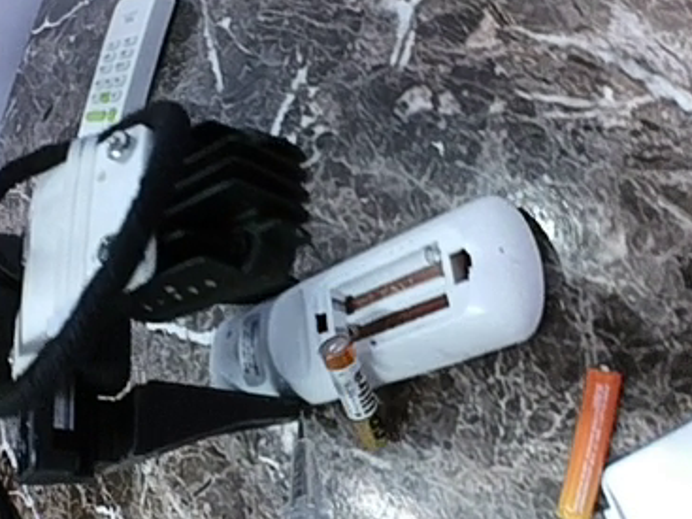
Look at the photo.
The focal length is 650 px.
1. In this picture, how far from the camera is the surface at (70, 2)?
~0.494 m
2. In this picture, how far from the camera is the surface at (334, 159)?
~0.255 m
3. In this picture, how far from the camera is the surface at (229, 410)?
~0.197 m
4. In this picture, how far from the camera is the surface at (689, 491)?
~0.146 m
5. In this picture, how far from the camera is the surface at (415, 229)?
~0.204 m
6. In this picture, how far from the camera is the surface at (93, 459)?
~0.178 m
